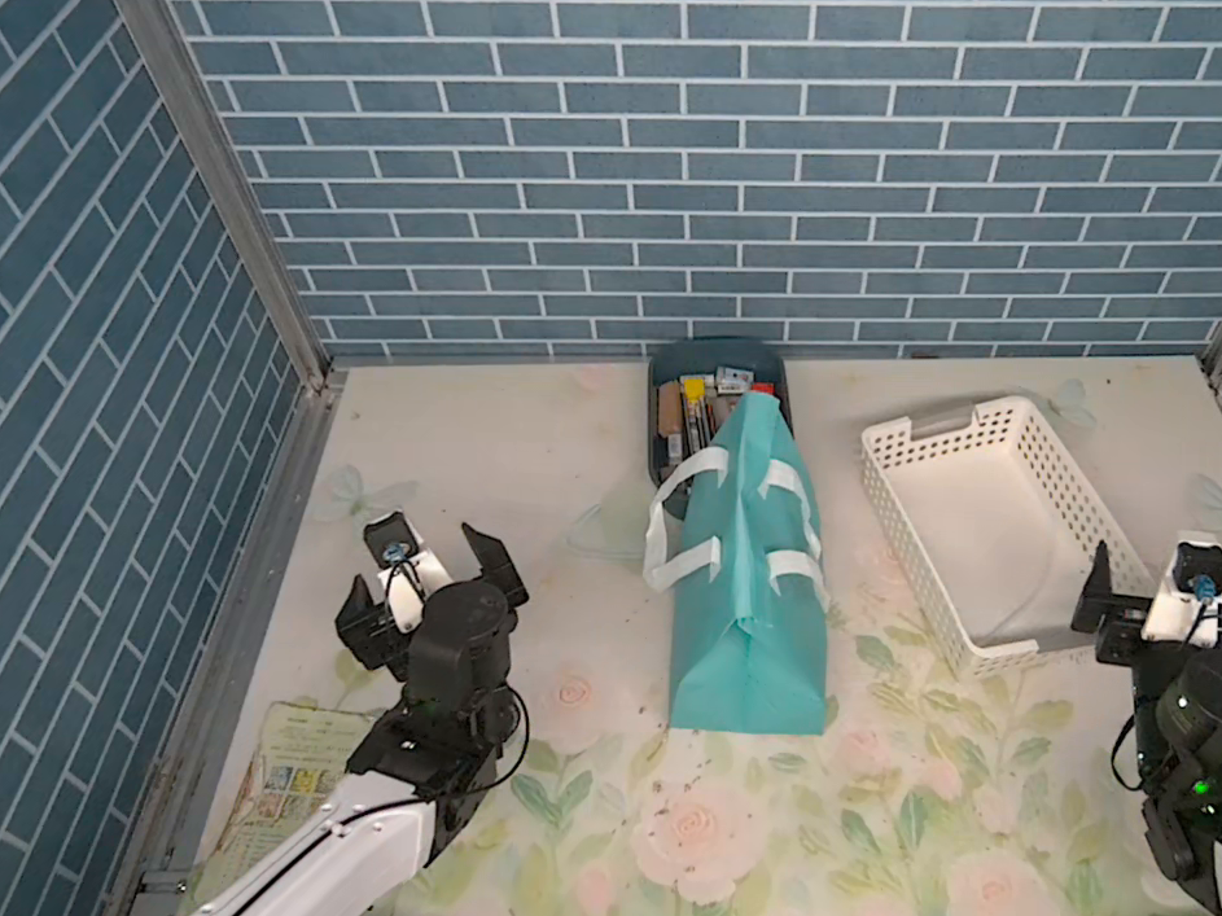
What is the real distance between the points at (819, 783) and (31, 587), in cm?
68.7
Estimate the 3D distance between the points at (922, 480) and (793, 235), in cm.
32.4
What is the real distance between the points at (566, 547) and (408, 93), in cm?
50.6
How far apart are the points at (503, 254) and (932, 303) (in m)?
0.531
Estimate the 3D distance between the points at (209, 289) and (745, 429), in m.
0.634
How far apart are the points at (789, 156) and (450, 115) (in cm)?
36.3
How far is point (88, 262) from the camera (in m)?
0.846
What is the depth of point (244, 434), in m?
1.110
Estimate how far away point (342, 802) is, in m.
0.573
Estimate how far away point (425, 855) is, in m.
0.598
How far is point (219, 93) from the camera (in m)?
0.981
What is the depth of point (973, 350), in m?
1.281
